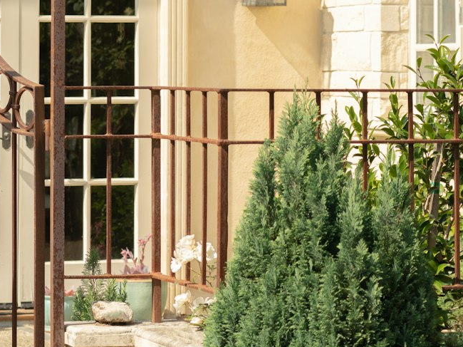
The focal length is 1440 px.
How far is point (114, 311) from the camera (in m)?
5.746
